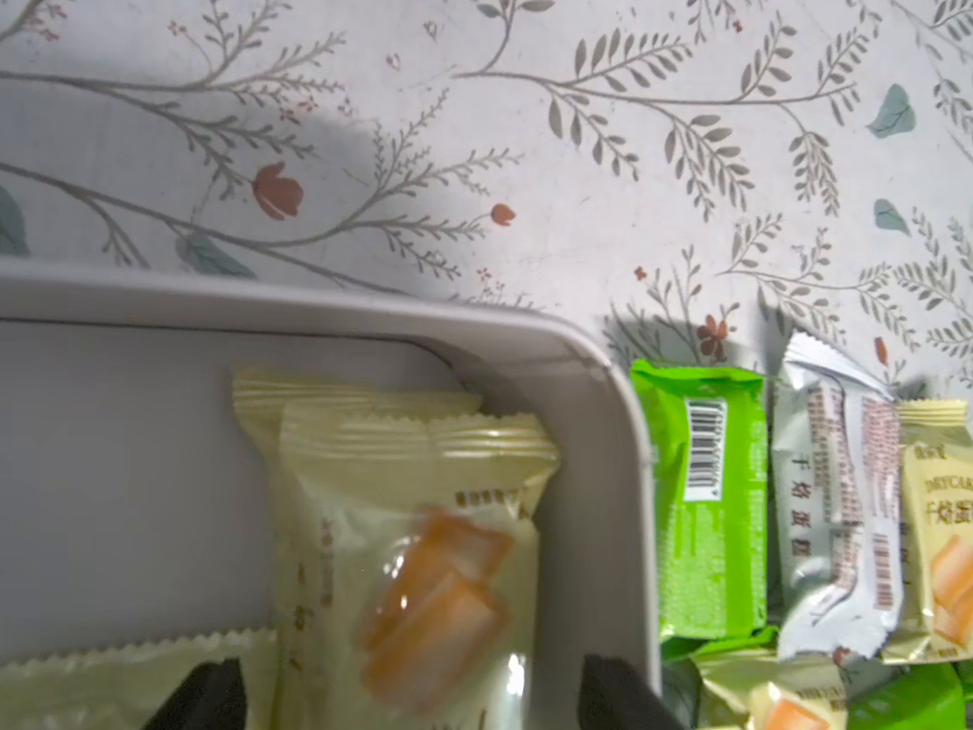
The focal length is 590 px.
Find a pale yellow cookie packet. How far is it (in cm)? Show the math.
Pixel: (413, 498)
Endpoints: (303, 642), (532, 651)
Size in pixels = √((532 - 303)² + (651 - 642)²) = 229 px
True size ≈ 4.0 cm
Distance from the camera = focal length × true size / size in pixels = 590 × 4.0 / 229 = 10.3 cm
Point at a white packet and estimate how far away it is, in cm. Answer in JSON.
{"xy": [833, 410], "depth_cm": 17.3}
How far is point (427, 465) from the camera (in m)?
0.099
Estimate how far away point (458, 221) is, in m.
0.147
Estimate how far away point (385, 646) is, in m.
0.094
